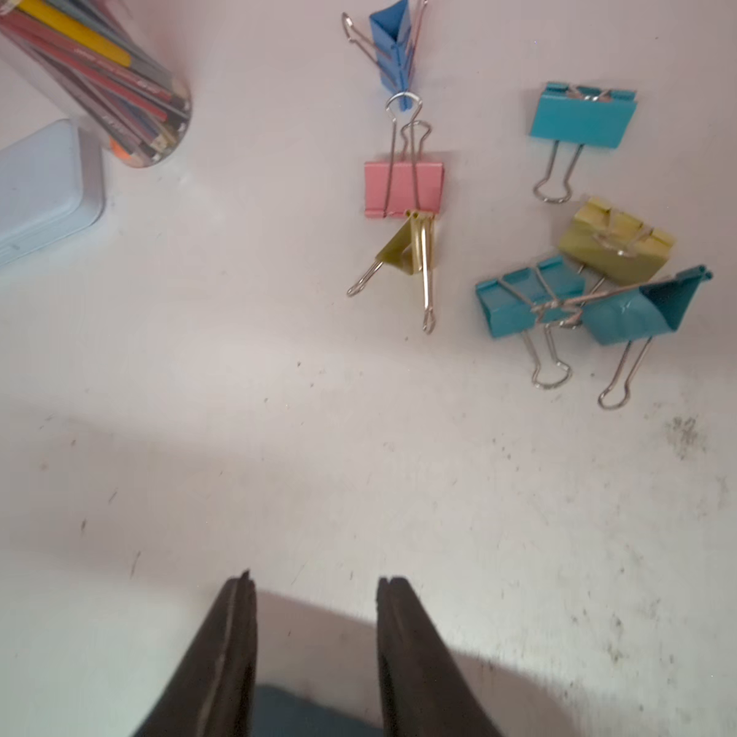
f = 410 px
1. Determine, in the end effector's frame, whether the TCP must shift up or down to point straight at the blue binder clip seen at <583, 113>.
In the end effector's frame, pointing straight at the blue binder clip seen at <583, 113> requires the gripper to move up.
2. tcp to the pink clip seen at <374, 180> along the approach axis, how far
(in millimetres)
The axial distance from the jaws to the pink clip seen at <374, 180> is 241 millimetres.
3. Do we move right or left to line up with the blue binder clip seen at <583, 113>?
With respect to the fingers, the blue binder clip seen at <583, 113> is located on the right.
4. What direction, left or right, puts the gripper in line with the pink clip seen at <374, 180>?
From the hand's current position, the pink clip seen at <374, 180> is to the right.
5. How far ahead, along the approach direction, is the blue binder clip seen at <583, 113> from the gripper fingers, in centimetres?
In the gripper's forward direction, the gap from the tips to the blue binder clip seen at <583, 113> measures 21.6 centimetres.
